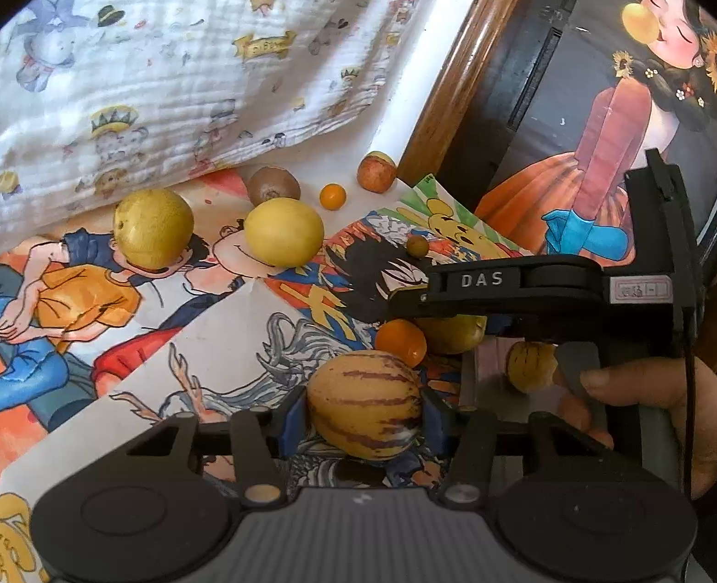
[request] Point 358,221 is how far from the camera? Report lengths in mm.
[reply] 400 mm
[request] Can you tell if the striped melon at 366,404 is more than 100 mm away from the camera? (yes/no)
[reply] Yes
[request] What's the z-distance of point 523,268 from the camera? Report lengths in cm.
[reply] 12.7 cm
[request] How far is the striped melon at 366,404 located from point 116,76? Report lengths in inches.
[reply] 9.0 in
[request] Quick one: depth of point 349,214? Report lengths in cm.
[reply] 41.9 cm
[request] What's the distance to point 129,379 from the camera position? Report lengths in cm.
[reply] 13.3 cm
